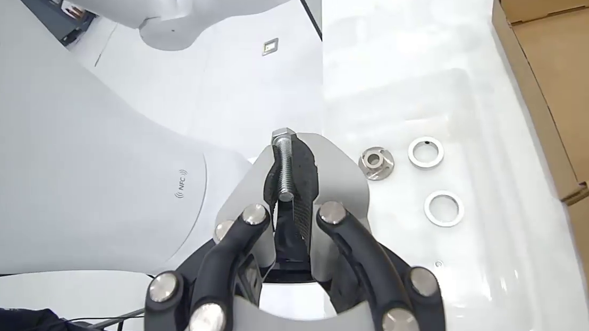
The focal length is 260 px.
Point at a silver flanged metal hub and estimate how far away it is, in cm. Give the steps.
Pixel: (384, 167)
Opposite edges: (367, 149), (387, 177)
Apparent span = sqrt((387 - 367)^2 + (177 - 149)^2) = 34 px
Actual span: about 5.3 cm
Depth = focal length * actual span / apparent span = 260 * 5.3 / 34 = 40.5 cm
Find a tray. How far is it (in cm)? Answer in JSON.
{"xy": [490, 290], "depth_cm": 29.5}
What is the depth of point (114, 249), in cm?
26.9
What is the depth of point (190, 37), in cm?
47.8
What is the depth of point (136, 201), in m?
0.285
